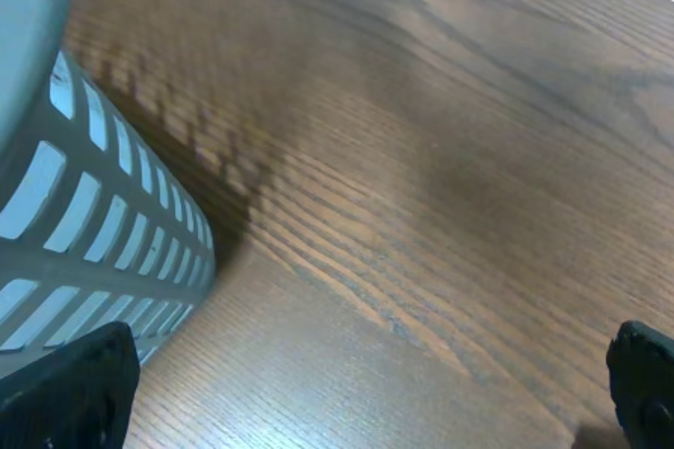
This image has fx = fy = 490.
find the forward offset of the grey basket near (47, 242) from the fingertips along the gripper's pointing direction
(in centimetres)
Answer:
5.2 centimetres
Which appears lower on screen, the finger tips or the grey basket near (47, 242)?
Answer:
the finger tips
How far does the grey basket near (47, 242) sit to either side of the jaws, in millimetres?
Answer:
left 95 millimetres
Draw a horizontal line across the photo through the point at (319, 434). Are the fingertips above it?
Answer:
yes
